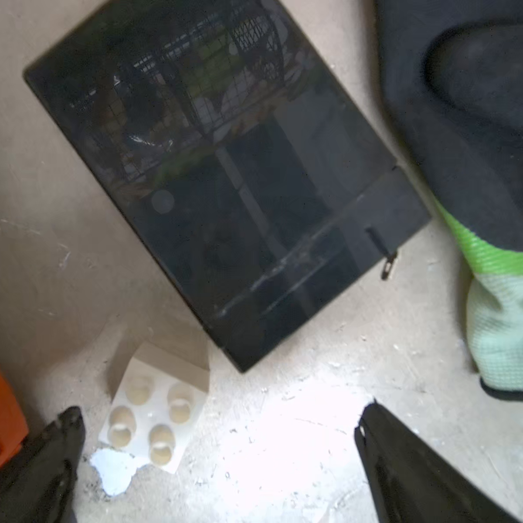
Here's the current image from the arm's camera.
Lining up the fingers on the small black box @ (220, 189) means moving them 0.2 cm left and 6.7 cm up.
The straight-line distance between the gripper tips and the loose white brick @ (153, 413) is 5.1 cm.
The along-axis distance from the fingertips to the small black box @ (220, 189) works out to 2.0 cm.
